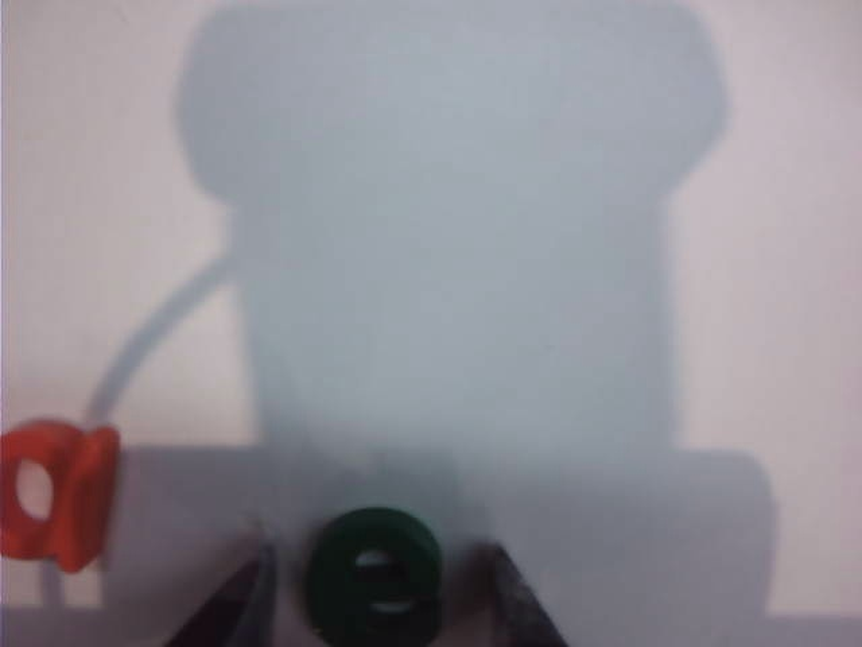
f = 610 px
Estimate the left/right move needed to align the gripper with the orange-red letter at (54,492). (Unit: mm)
51 to the left

